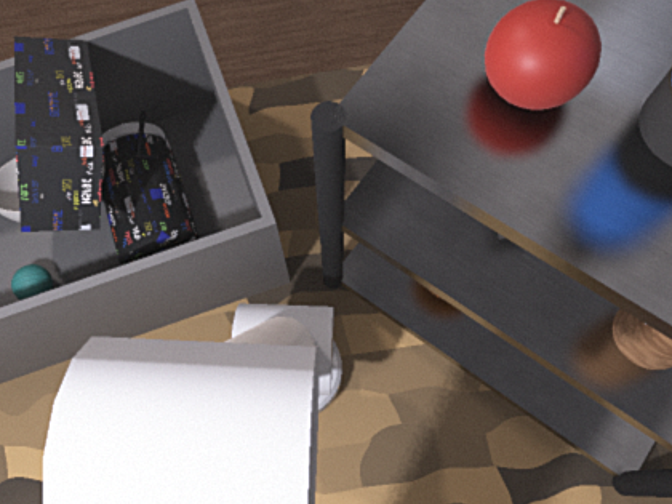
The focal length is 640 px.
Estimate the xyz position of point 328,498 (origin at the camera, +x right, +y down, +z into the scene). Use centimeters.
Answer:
(-0.8, 23.6, 62.5)

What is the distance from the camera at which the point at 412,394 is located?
2.159 feet

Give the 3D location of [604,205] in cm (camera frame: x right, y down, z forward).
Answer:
(14.6, -2.6, 36.6)

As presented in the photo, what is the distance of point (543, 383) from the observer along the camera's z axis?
648mm

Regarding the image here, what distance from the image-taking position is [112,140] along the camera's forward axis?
0.66m

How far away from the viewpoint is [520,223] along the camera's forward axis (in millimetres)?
363

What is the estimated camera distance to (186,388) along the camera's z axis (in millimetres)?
201

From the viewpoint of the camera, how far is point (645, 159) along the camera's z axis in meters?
0.38

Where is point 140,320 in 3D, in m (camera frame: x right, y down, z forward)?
(-0.199, 0.070, 0.637)

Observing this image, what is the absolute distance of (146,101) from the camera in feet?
2.37

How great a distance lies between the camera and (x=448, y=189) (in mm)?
370

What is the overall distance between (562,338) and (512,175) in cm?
18.2

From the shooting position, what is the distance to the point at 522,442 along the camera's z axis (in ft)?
2.11
